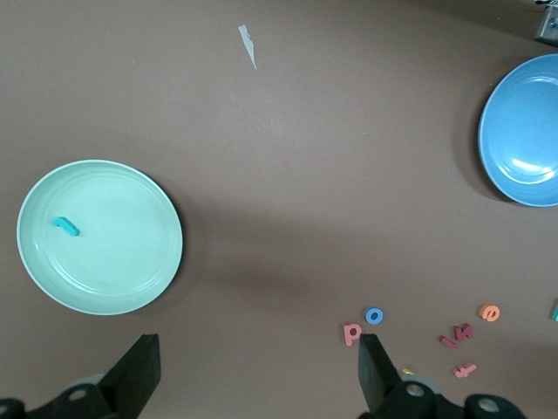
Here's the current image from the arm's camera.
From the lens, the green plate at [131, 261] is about 443 mm away.
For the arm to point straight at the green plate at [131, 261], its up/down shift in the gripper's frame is 25 mm down.
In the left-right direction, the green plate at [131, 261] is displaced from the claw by 188 mm left.
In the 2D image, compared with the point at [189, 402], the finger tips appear higher.
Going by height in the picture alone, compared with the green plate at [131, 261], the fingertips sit lower.
